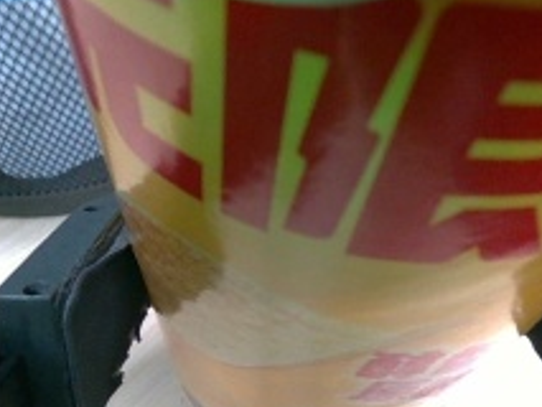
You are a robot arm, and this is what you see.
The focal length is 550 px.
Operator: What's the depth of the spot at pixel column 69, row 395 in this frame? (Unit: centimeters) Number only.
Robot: 7.1
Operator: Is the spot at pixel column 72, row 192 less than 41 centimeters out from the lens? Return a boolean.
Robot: true
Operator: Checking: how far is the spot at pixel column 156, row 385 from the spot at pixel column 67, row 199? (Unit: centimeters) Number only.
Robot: 8.3
